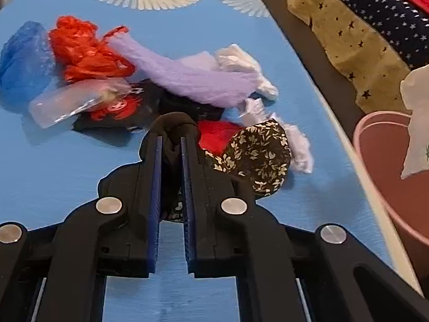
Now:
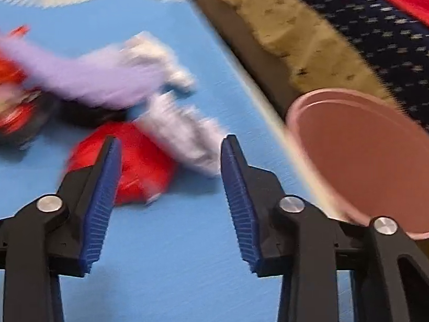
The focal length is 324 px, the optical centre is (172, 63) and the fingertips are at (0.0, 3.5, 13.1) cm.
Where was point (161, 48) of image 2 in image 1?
[251, 59]
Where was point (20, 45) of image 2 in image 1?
[125, 43]
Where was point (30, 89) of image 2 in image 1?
[136, 84]
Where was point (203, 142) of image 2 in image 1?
[292, 145]
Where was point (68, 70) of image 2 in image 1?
[176, 70]
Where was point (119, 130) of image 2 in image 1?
[213, 128]
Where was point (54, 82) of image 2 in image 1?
[165, 80]
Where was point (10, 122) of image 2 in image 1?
[118, 110]
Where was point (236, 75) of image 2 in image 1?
[315, 91]
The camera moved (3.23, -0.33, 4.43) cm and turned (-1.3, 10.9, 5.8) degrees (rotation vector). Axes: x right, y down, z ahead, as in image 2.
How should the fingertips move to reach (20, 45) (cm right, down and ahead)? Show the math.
Match in image 1: (125, 43)
Lens distortion: too large to triangulate
Depth by eye ≈ 26.8 cm
Right of the camera ≈ -13.7 cm
Down from the camera ≈ -1.6 cm
From the fingertips = (right, down, depth) − fingertips = (-13.7, -1.6, 26.8) − (0.0, 3.5, 13.1) = (-13.7, -5.1, 13.7) cm
Between the fingers? no
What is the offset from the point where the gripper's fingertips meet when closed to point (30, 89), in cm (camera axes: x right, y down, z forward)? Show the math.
Match in image 1: (136, 84)
Lens distortion: too large to triangulate
Depth by eye ≈ 26.7 cm
Right of the camera ≈ -12.6 cm
Down from the camera ≈ 2.4 cm
From the fingertips = (right, down, depth) − fingertips = (-12.6, 2.4, 26.7) − (0.0, 3.5, 13.1) = (-12.6, -1.1, 13.6) cm
Between the fingers? no
